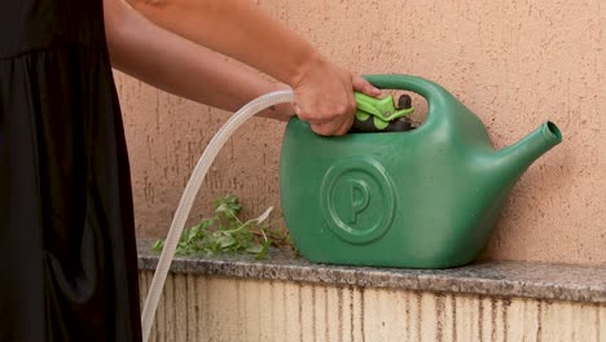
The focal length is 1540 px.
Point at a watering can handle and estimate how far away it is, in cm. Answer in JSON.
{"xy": [417, 87], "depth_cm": 211.4}
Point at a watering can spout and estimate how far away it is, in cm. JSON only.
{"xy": [527, 150], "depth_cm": 201.8}
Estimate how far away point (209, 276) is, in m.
2.206
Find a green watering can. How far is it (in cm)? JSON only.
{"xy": [402, 187], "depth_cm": 207.1}
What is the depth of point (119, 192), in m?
1.876
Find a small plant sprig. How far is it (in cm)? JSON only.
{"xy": [228, 232], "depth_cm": 228.9}
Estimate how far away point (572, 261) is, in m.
2.102
